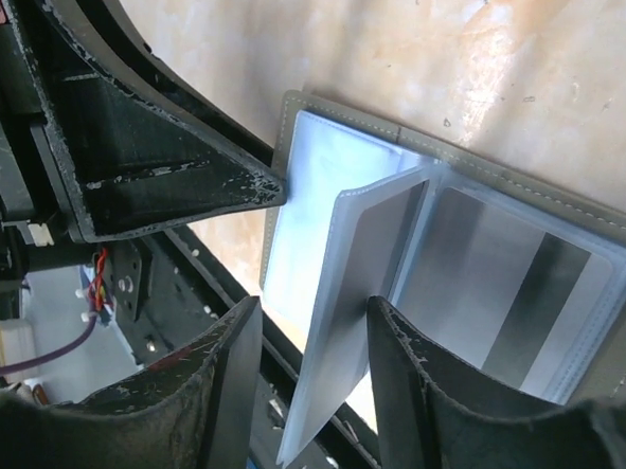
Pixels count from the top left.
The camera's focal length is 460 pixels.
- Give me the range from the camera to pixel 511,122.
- That's 141 mm.
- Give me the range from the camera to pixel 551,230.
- That's 126 mm.
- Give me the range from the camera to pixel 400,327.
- That's 111 mm.
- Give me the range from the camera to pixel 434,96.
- That's 160 mm.
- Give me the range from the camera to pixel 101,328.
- That's 454 mm.
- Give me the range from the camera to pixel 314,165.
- That's 190 mm.
